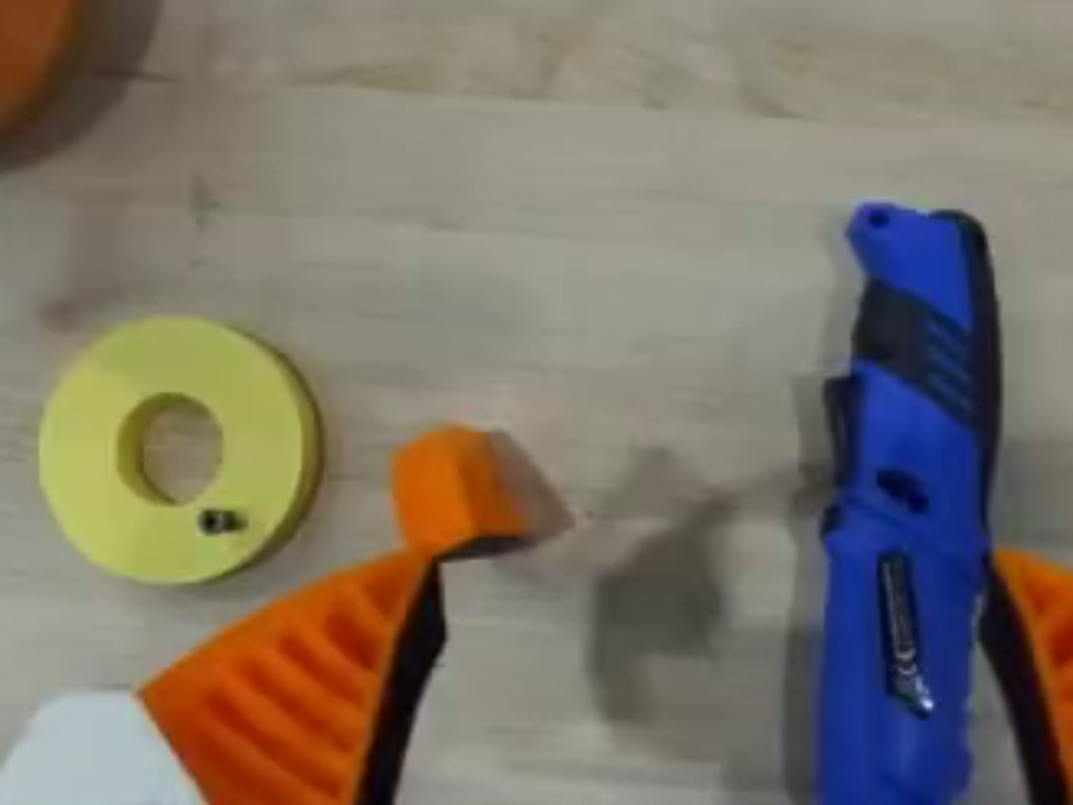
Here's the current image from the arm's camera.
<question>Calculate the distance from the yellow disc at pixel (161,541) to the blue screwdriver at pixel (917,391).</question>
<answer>249mm</answer>
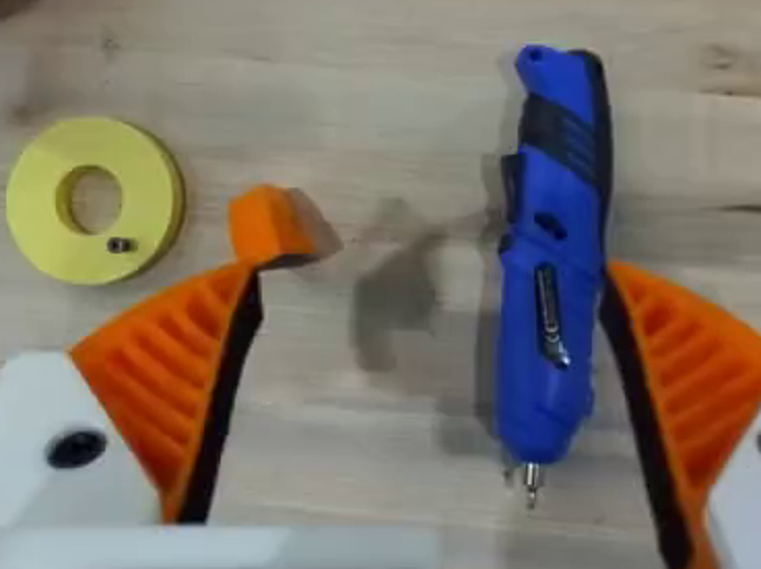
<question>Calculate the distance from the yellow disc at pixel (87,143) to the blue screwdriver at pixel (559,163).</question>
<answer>244mm</answer>
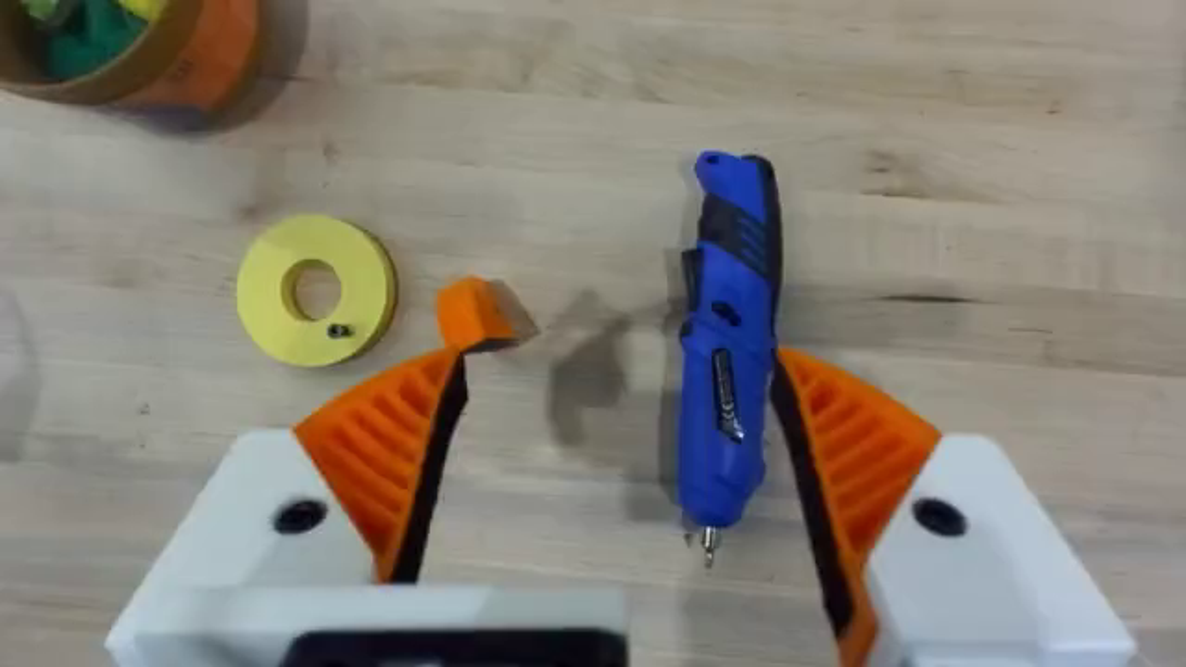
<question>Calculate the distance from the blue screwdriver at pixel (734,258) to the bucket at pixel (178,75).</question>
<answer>304mm</answer>
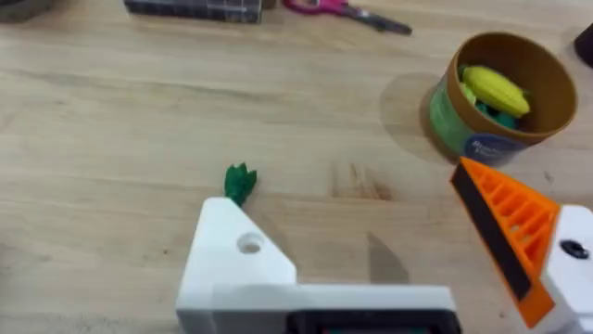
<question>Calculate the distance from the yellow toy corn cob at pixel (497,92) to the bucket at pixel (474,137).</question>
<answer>80mm</answer>
